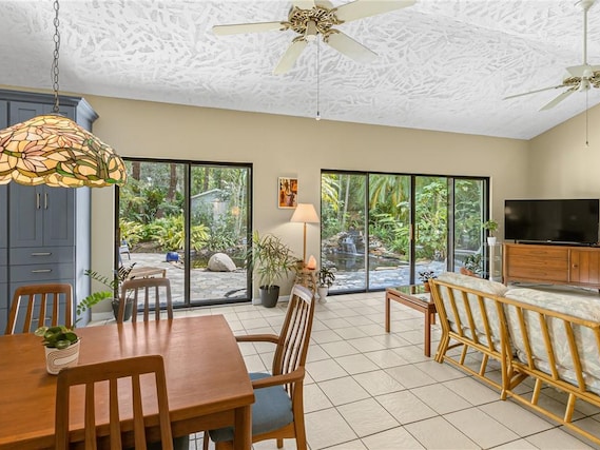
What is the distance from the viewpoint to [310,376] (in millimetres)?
2863

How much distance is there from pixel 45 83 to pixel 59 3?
1384 mm

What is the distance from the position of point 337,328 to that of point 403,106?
11.7ft

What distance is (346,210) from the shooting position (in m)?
5.63

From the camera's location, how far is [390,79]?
4.52 metres

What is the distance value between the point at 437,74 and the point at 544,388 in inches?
151

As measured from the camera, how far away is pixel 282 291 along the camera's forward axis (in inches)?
205

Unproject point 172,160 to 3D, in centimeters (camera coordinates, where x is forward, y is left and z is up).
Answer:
(458, 182, 92)

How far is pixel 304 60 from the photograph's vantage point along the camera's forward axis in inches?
156

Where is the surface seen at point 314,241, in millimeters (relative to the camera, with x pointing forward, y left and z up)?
(5378, -234, -279)

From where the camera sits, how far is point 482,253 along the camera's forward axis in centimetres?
677

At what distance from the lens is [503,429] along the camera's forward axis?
2.21 m

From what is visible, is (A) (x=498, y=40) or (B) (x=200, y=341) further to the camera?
(A) (x=498, y=40)

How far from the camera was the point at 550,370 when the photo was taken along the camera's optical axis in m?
2.23

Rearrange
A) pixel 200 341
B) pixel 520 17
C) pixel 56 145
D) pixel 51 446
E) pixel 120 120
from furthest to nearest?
pixel 120 120 → pixel 520 17 → pixel 200 341 → pixel 56 145 → pixel 51 446

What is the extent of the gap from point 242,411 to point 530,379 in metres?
2.72

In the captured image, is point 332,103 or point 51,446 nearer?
point 51,446

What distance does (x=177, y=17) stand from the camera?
3.13m

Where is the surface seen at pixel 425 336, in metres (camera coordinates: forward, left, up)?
(3.28, -1.24, -1.11)

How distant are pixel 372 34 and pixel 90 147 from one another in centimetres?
335

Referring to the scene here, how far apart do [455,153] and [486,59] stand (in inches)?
87.3

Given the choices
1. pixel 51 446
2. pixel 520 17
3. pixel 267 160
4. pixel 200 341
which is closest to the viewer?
pixel 51 446

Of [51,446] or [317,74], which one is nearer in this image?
[51,446]
